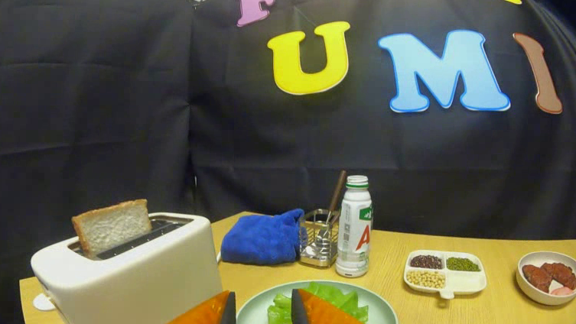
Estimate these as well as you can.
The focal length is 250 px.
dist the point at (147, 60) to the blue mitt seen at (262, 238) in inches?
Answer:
40
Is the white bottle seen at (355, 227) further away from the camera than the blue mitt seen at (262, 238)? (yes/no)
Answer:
no
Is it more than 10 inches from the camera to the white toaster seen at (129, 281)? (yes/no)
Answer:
no
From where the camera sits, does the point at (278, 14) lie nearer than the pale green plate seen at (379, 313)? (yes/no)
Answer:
no
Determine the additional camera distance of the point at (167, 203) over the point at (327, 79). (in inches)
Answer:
10
